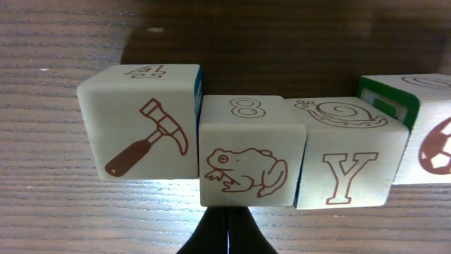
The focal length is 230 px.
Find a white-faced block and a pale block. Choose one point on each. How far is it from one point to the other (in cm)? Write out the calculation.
White-faced block: at (139, 99), depth ~ 5.9 cm
Pale block: at (357, 137), depth ~ 6.4 cm
Gap in the image plane ~ 6.0 cm
Depth gap = 6.4 - 5.9 = 0.5 cm
Straight-line distance = sqrt(gap in the image plane**2 + depth gap**2) = sqrt(6.0**2 + 0.5**2) = 6.0 cm
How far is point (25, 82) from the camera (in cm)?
8.4
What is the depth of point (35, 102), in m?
0.09
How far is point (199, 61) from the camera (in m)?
0.08
